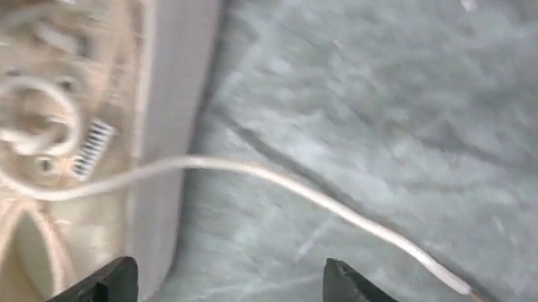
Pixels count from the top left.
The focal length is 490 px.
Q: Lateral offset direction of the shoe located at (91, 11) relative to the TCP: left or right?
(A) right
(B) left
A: B
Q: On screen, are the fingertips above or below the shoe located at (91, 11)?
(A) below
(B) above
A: A
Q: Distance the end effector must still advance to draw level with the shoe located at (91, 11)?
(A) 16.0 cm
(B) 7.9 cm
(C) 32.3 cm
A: B
